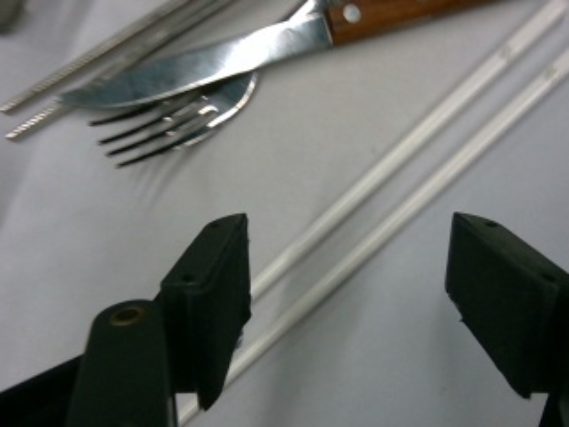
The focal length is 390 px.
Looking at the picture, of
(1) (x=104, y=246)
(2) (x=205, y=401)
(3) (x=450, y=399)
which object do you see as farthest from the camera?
(1) (x=104, y=246)

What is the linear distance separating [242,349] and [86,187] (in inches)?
3.47

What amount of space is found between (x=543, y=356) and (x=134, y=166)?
0.480ft

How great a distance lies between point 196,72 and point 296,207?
0.06 metres

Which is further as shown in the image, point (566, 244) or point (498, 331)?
point (566, 244)

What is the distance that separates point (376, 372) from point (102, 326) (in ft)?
0.34

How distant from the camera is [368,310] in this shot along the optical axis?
13.9 cm

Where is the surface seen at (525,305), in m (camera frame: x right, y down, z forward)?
(0.045, 0.017, 0.069)

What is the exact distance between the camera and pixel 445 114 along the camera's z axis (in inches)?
5.64

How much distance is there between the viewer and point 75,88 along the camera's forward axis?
0.16 metres

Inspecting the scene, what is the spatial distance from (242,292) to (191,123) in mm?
84

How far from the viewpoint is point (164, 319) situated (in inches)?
2.73

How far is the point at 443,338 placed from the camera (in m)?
0.14

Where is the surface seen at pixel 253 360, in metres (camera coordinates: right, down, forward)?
(-0.011, 0.054, 0.143)

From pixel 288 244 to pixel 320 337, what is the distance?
3.6cm

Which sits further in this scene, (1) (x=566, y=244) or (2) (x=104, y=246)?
(2) (x=104, y=246)

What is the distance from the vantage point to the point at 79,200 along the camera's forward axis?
0.520 feet

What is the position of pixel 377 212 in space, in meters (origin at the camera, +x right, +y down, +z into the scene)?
(0.035, 0.000, 0.143)

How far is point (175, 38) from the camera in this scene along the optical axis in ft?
0.53

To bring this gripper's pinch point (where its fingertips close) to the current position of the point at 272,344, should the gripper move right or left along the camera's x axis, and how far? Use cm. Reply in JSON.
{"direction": "left", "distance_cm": 2.4}

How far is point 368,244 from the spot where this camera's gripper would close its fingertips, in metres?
0.03

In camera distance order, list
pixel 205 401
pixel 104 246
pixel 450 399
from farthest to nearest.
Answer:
pixel 104 246, pixel 450 399, pixel 205 401

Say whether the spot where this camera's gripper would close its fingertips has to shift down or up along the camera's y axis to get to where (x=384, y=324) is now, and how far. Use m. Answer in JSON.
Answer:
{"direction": "down", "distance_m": 0.033}

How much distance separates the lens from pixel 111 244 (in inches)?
6.09

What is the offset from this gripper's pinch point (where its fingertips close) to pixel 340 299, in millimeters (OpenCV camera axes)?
(1, 24, 29)

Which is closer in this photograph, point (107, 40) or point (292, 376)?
point (292, 376)

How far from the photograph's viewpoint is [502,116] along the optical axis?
0.461ft
